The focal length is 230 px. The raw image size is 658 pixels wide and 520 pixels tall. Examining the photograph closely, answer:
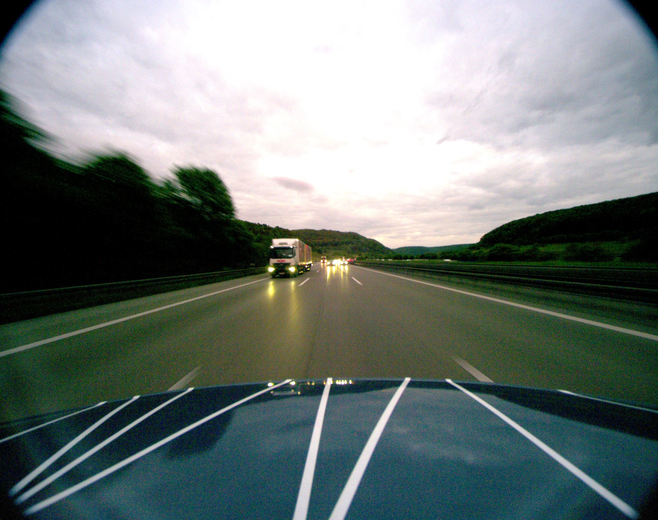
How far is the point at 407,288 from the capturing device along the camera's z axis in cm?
1323

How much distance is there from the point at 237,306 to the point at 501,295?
1100 cm

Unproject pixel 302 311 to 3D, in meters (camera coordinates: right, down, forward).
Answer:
(-0.92, 1.62, 7.60)

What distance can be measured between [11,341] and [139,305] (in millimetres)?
4023

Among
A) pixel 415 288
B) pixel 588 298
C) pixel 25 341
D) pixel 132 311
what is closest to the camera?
pixel 25 341

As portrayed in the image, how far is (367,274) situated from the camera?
24829mm

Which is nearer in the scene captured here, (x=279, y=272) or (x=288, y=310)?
(x=288, y=310)

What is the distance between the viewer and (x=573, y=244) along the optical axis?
79.9 m

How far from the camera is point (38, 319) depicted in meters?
7.27

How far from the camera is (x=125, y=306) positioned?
9.19 meters

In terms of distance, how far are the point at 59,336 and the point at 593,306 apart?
1525cm

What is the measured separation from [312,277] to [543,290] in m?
16.7

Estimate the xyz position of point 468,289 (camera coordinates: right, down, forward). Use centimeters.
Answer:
(730, 142, 1224)

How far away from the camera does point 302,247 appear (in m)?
25.1

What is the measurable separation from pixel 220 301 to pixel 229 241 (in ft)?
66.4

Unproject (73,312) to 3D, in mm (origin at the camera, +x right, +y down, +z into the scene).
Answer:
(-9114, 1781, 8195)

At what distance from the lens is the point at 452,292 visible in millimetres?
11262

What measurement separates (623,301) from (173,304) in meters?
14.1

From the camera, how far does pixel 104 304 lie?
9634 millimetres

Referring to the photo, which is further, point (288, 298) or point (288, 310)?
point (288, 298)

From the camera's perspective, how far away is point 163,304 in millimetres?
9450

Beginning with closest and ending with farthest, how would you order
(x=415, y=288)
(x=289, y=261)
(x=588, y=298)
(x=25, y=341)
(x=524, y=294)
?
(x=25, y=341), (x=588, y=298), (x=524, y=294), (x=415, y=288), (x=289, y=261)

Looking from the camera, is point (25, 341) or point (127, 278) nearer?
point (25, 341)
